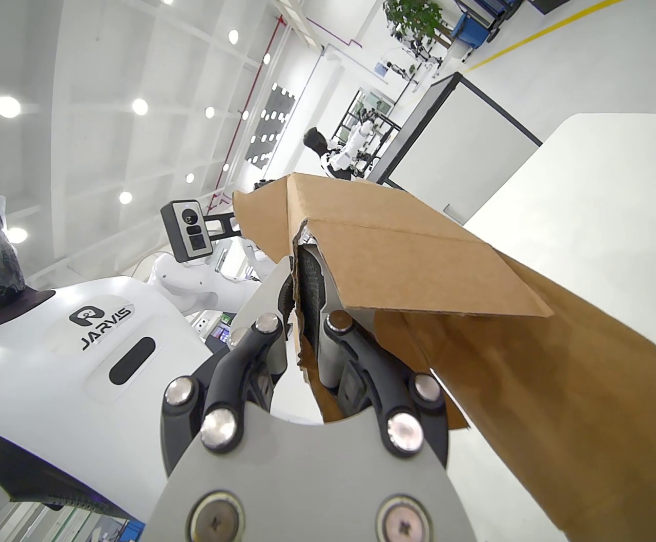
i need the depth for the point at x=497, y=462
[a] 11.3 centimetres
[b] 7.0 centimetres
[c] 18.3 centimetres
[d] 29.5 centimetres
[d] 29.5 centimetres
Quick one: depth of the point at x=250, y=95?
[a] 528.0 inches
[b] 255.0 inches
[b] 255.0 inches
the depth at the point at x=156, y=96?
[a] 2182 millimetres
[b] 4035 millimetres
[b] 4035 millimetres
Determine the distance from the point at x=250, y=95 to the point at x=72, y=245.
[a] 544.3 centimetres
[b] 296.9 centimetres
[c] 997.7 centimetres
[a] 544.3 centimetres
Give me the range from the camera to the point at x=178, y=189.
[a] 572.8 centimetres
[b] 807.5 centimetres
[a] 572.8 centimetres
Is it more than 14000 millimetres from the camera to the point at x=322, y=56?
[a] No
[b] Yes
[a] No
